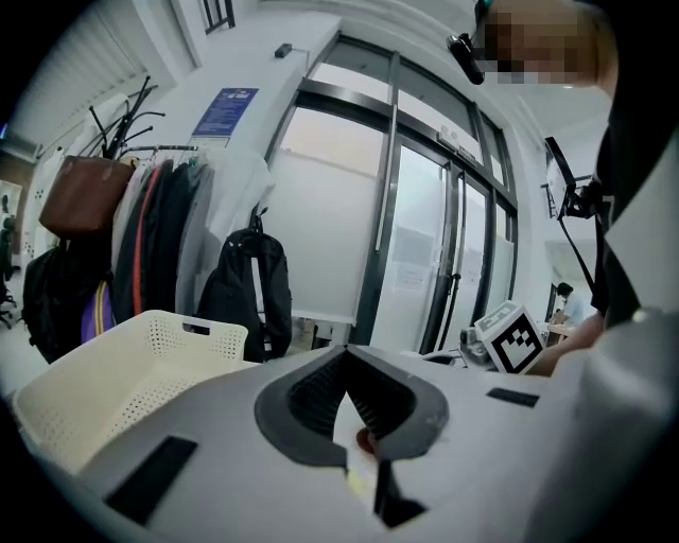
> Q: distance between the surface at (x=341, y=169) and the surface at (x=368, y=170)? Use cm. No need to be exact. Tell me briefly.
The distance separating the surface at (x=341, y=169) and the surface at (x=368, y=170) is roughly 24 centimeters.
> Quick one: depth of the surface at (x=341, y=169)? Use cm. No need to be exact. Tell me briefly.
The surface at (x=341, y=169) lies at roughly 117 centimeters from the camera.
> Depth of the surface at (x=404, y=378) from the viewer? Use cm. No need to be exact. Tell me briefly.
The surface at (x=404, y=378) has a depth from the camera of 6 centimeters.
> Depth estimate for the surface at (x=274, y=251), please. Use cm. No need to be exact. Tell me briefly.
The camera is separated from the surface at (x=274, y=251) by 63 centimeters.
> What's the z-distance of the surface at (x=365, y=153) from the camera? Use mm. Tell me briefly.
Relative to the camera, the surface at (x=365, y=153) sits at a depth of 1220 millimeters.
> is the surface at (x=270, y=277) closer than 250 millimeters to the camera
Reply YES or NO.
NO
